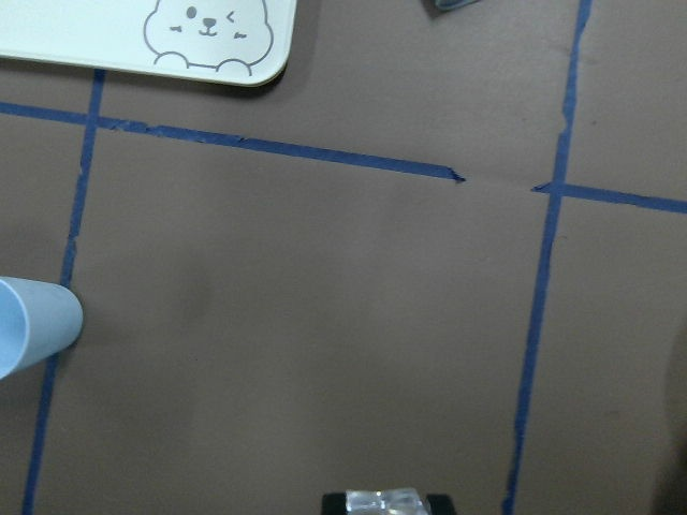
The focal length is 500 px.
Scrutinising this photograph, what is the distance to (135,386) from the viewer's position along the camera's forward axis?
0.420 meters

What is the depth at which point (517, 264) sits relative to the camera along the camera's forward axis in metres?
0.401

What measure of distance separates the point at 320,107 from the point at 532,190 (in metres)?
0.187

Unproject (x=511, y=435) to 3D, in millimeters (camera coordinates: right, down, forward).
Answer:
(134, 144, 398)

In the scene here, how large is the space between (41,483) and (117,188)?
0.859 feet

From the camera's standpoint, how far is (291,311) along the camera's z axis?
0.413 meters

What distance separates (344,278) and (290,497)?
18.6cm

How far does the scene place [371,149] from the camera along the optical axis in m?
0.412

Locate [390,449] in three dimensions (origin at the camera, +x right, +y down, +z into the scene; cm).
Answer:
(3.7, 15.8, 40.5)

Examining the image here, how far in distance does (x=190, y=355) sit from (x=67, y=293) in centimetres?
11.5

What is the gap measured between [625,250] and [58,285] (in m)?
0.464

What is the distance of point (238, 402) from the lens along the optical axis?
1.359ft

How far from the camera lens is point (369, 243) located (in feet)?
1.346

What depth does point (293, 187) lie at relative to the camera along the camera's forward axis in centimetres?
41.6

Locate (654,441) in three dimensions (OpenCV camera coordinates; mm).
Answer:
(244, 147, 390)

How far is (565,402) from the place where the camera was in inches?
15.58

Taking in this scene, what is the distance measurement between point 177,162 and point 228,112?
0.061 metres

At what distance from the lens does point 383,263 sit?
0.409 m
